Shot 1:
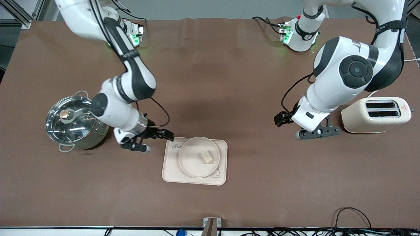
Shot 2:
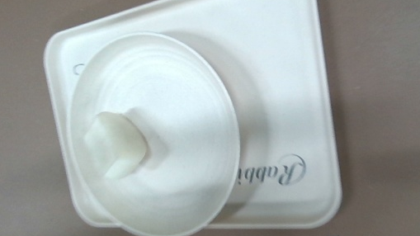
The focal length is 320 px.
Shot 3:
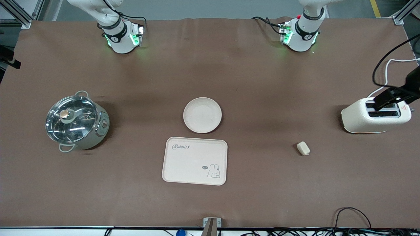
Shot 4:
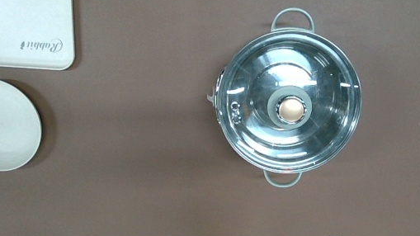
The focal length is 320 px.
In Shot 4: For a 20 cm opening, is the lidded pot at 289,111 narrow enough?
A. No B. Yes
A. No
